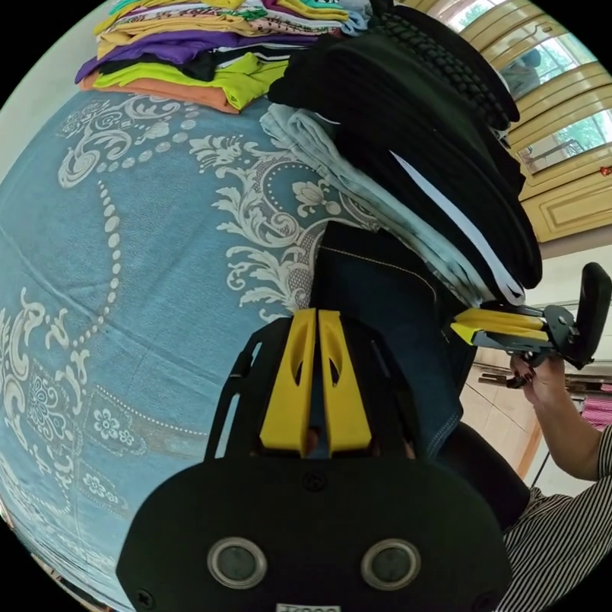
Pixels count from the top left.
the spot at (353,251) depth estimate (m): 0.314
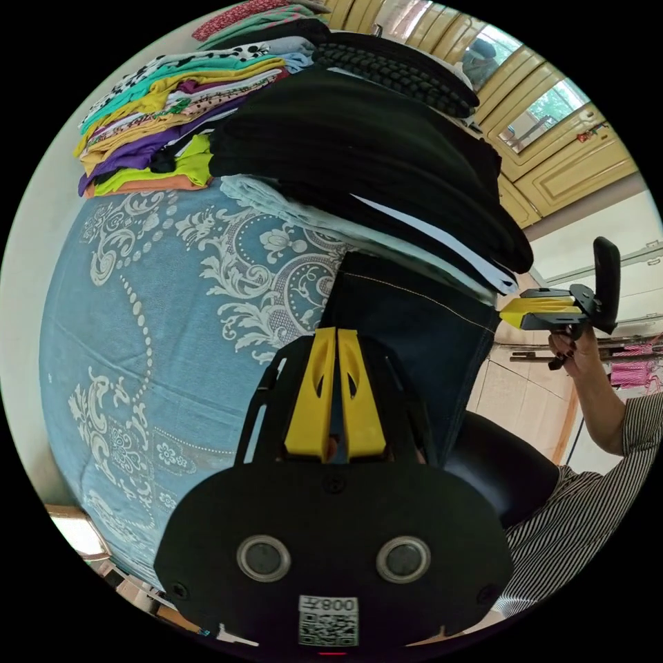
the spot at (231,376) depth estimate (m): 0.294
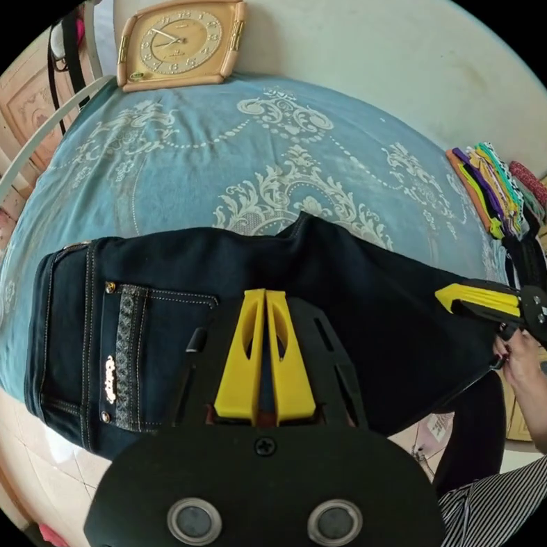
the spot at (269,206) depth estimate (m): 0.380
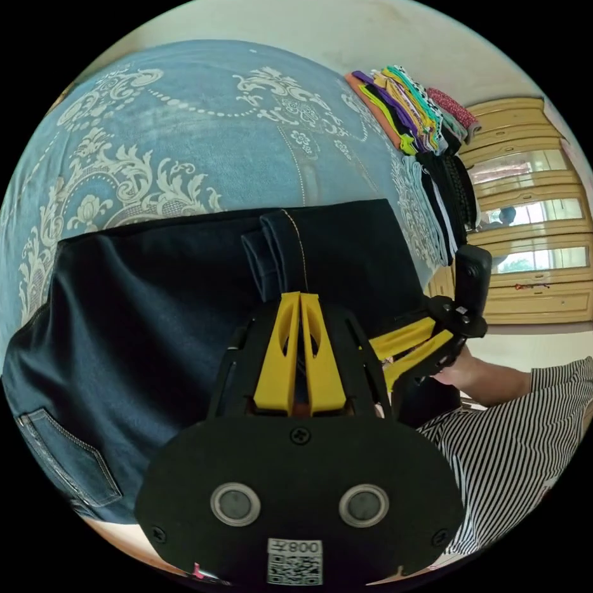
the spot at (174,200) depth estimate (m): 0.197
